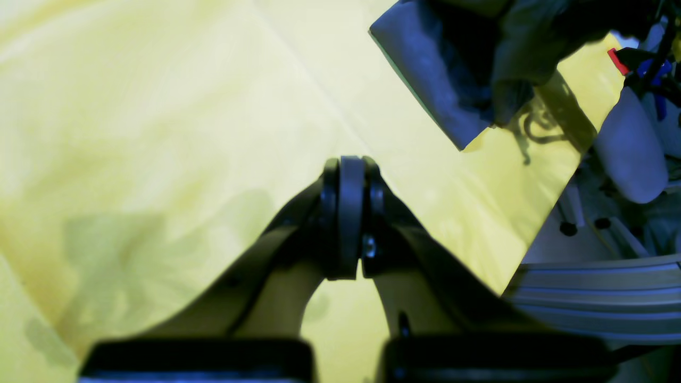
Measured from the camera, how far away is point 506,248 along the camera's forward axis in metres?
0.28

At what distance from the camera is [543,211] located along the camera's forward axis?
309 mm

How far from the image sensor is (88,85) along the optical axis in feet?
0.58

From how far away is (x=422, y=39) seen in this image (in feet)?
0.93

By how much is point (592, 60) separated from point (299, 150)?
503mm

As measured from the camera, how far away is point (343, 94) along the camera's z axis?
9.69 inches

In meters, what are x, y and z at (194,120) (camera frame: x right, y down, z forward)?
(-0.103, -0.050, 0.196)

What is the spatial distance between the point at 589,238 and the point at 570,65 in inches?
54.32

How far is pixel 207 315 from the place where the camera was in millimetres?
54

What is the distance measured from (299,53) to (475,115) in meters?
0.18

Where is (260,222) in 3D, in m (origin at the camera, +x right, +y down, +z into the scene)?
(-0.058, 0.019, 0.196)

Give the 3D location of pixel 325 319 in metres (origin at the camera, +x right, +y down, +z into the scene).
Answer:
(-0.014, 0.086, 0.197)

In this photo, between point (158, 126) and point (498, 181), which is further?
point (498, 181)

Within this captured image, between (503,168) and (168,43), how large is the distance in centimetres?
31.6

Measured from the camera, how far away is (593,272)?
11.41 inches

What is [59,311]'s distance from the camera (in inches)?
5.87

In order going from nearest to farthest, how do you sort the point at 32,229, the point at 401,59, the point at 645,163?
the point at 32,229 → the point at 401,59 → the point at 645,163

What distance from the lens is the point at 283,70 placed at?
23.0 cm

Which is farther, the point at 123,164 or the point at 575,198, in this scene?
the point at 575,198

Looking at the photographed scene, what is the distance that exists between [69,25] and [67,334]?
18.9 cm

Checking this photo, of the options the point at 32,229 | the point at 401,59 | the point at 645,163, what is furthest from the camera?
the point at 645,163

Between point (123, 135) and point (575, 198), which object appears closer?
point (123, 135)

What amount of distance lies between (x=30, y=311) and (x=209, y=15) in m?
0.22
